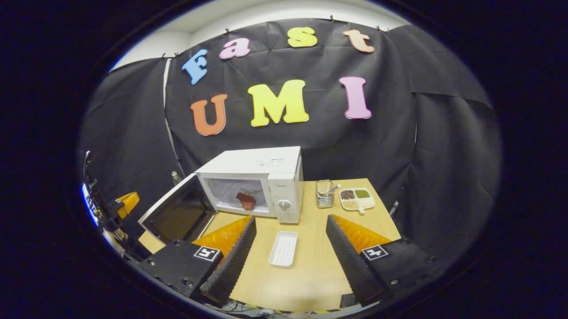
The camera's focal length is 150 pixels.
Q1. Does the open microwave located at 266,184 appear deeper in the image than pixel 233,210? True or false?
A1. False.

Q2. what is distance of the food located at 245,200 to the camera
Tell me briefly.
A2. It's roughly 582 millimeters from the lens.

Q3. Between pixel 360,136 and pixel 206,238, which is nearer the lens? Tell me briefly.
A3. It's pixel 206,238.

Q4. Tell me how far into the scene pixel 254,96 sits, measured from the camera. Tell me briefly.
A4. 795 millimeters from the camera.

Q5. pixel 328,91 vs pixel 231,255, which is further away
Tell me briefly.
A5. Probably pixel 328,91.

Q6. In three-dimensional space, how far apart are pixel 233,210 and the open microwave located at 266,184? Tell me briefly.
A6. Straight line: 262 millimeters.

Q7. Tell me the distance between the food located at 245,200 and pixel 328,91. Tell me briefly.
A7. Around 807 millimeters.

